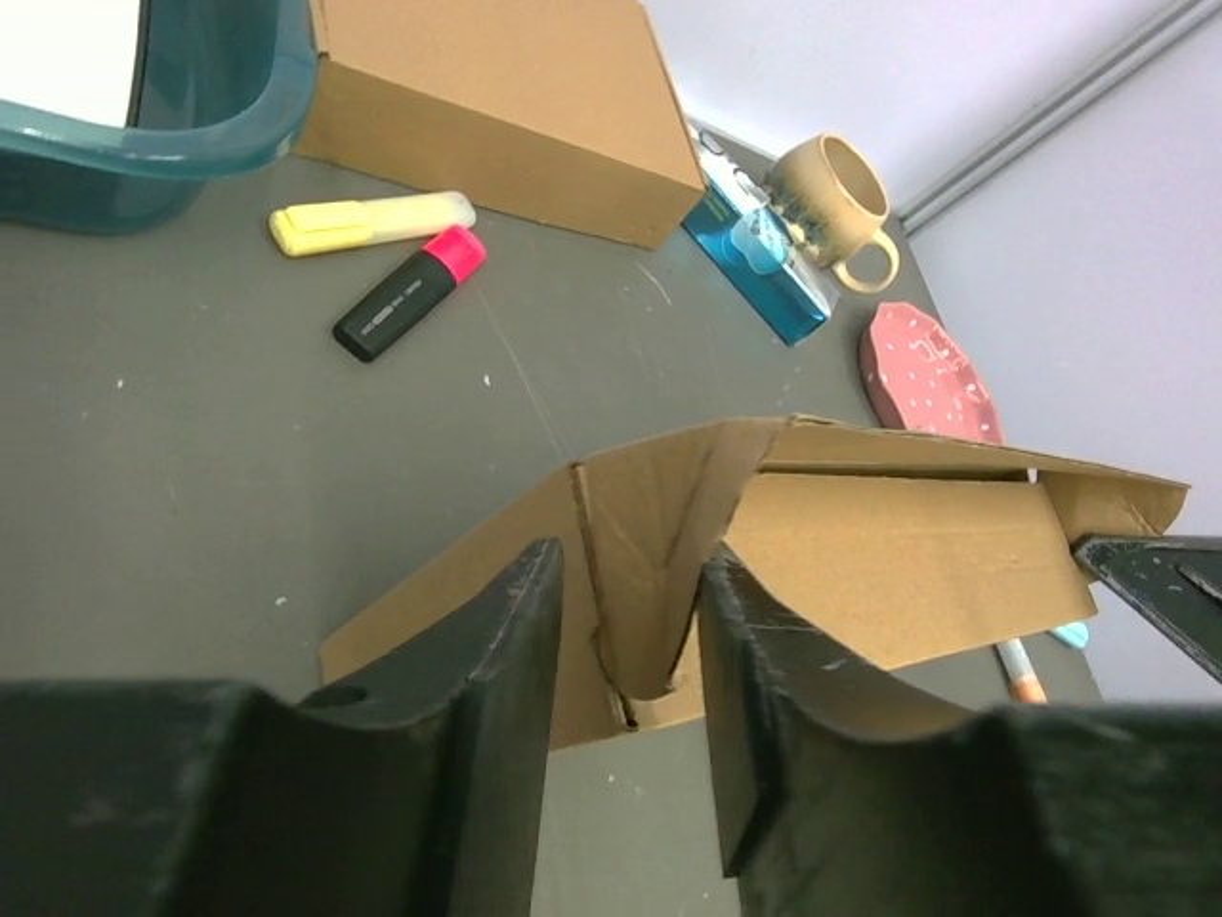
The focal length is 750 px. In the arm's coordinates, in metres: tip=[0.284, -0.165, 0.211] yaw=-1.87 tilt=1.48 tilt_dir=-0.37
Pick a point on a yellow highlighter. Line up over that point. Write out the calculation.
Yellow highlighter: at (340, 224)
Going straight down, the gripper lands at: (625, 556)
Gap right in the image ≈ -0.055 m
Gap up in the image ≈ 0.233 m
Image right, in the arm's axes = (cos(yaw), sin(yaw)) = (cos(-1.87), sin(-1.87)) = (-0.295, -0.956)
Image up, in the arm's axes = (-sin(yaw), cos(yaw)) = (0.956, -0.295)
Move = gap right × image right + gap up × image up = -0.055 × (-0.295, -0.956) + 0.233 × (0.956, -0.295) = (0.239, -0.016) m
Target = tip + move = (0.284, -0.165) + (0.239, -0.016) = (0.523, -0.181) m
Length of the move = √(0.239² + (-0.016)²) = 0.240 m
Lined up before moving (within 0.02 m)? 0.240 ≥ 0.02, so no
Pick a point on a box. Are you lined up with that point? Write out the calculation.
Box: at (531, 106)
Going straight down, the gripper lands at: (625, 556)
Gap right in the image ≈ 0.017 m, ignoring height (the point only appears left of the landing spot because of the viewpoint)
Gap up in the image ≈ 0.338 m
Image right, in the arm's axes = (cos(yaw), sin(yaw)) = (cos(-1.87), sin(-1.87)) = (-0.295, -0.956)
Image up, in the arm's axes = (-sin(yaw), cos(yaw)) = (0.956, -0.295)
Move = gap right × image right + gap up × image up = 0.017 × (-0.295, -0.956) + 0.338 × (0.956, -0.295) = (0.318, -0.116) m
Target = tip + move = (0.284, -0.165) + (0.318, -0.116) = (0.602, -0.281) m
Length of the move = √(0.318² + (-0.116)²) = 0.338 m
Lined up (within 0.02 m)? 0.338 ≥ 0.02, so no
